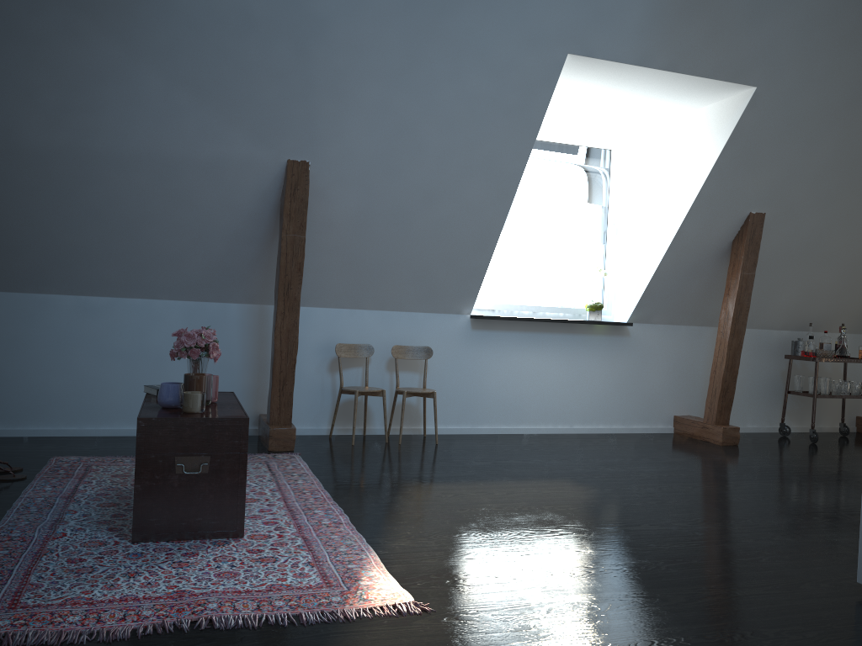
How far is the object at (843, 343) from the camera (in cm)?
653.9
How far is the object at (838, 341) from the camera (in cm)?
685.6
